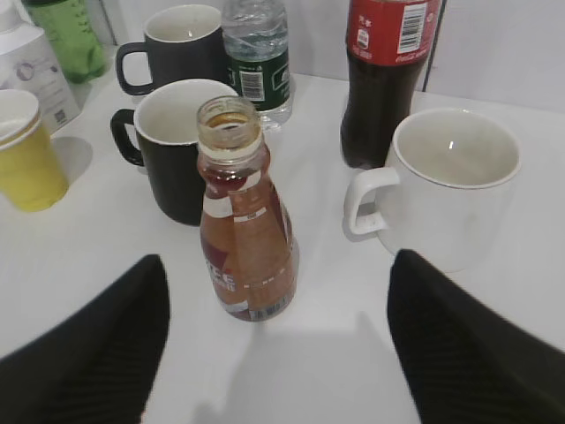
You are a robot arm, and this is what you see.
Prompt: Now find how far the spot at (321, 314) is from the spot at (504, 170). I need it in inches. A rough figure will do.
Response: 6 inches

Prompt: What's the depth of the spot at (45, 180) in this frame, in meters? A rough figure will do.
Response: 0.36 meters

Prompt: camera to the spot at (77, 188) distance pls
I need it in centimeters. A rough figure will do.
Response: 39 centimeters

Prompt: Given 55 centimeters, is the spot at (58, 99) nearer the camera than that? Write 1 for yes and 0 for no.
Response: 1

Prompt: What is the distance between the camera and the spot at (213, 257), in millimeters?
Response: 243 millimeters

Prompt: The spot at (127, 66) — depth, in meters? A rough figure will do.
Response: 0.52 meters

